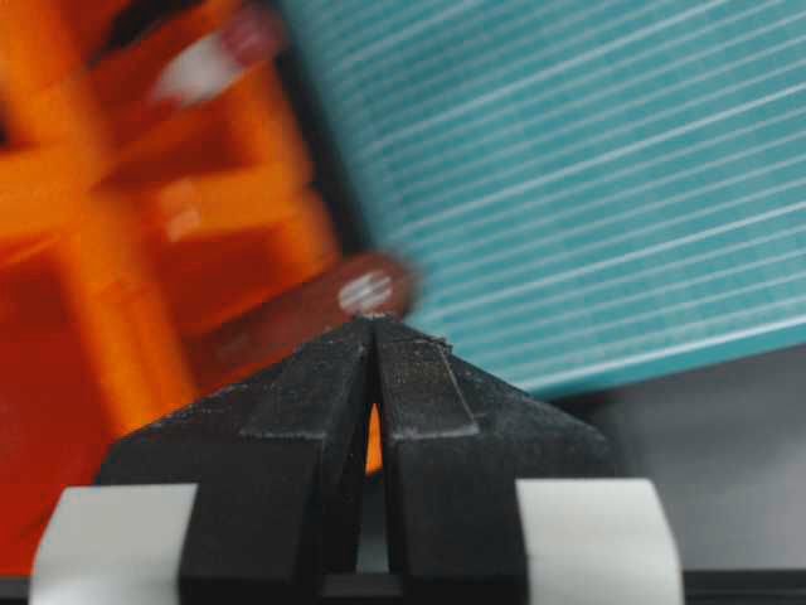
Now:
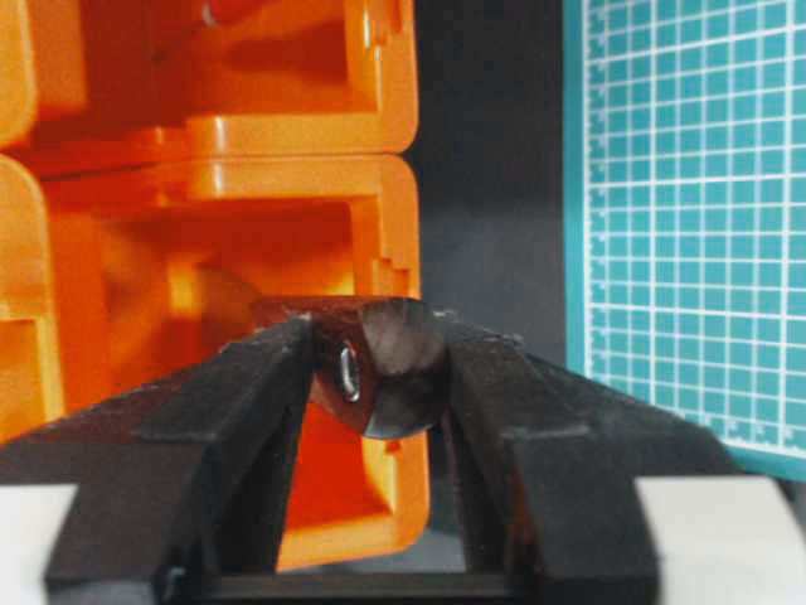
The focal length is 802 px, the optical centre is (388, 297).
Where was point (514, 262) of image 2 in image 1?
hidden
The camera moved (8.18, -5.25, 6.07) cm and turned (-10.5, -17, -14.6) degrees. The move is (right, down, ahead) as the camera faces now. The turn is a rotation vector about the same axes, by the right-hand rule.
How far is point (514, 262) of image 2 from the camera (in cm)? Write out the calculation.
Match in image 1: hidden, so can't triangulate
Depth by eye ~ 37.7 cm
